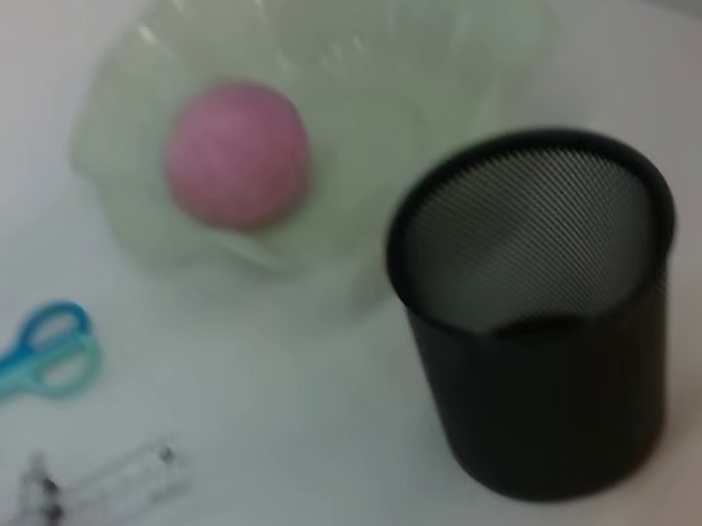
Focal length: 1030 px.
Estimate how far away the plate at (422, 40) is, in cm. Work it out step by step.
Real span ≈ 19.0 cm
Edge pixels: (74, 128), (497, 128)
Span in the image = 497 - 74 = 423 px
Depth = focal length · real span / span in the image = 1030 · 19.0 / 423 = 46.3 cm
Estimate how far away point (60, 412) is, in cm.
45.0
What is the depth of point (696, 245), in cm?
40.5
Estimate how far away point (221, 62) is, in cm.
51.7
